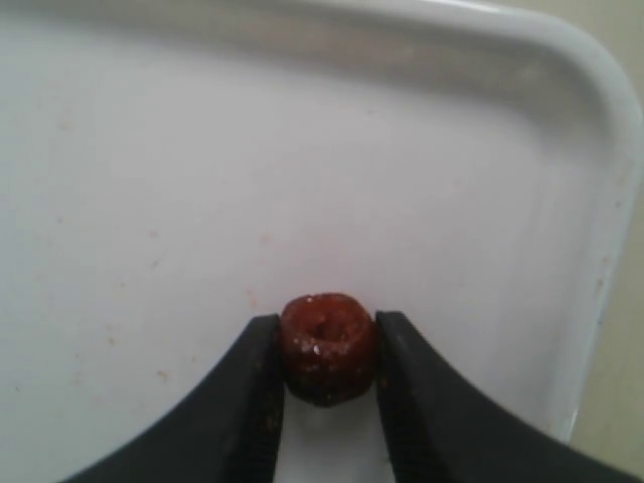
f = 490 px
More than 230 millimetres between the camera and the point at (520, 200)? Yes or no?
No
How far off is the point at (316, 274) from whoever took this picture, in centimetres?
12.1 centimetres
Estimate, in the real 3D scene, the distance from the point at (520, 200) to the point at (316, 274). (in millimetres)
51 millimetres
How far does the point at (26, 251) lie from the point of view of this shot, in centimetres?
12.4 centimetres
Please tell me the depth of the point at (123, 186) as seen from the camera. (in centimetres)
12.1 centimetres
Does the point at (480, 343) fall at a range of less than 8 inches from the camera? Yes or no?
Yes
